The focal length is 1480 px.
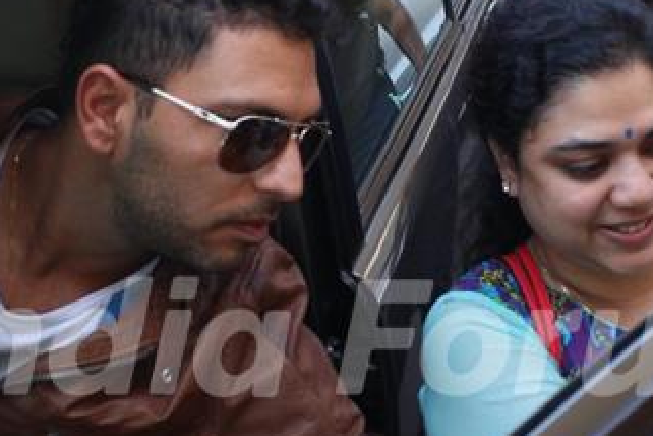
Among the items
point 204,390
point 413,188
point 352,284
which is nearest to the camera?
point 204,390

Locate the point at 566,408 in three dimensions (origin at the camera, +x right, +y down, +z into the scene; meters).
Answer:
(0.17, 0.13, 1.05)

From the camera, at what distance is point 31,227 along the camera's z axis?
1770mm

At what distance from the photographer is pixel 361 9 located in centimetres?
249

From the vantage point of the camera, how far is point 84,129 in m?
1.71

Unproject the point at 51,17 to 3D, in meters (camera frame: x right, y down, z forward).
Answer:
(-0.40, -0.29, 2.17)

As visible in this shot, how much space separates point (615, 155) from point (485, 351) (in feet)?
0.94

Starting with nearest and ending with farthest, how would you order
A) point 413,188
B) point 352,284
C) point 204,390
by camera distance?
1. point 204,390
2. point 352,284
3. point 413,188

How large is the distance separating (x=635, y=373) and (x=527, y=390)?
1.73 ft

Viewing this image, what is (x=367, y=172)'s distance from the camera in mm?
2354

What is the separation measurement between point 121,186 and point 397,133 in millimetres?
936

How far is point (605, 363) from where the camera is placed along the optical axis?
107cm

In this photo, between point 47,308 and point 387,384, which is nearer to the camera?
point 47,308

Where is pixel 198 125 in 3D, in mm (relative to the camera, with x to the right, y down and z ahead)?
(-142, -103, 1648)

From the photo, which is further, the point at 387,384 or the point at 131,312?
the point at 387,384

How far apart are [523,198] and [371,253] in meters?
0.41

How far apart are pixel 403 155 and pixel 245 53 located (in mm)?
837

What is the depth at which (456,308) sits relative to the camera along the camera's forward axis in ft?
5.57

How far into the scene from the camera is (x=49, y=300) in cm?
173

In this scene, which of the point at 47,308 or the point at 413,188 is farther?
the point at 413,188

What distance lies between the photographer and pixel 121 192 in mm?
1679

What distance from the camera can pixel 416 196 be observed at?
95.6 inches

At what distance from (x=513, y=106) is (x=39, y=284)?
1.99 ft
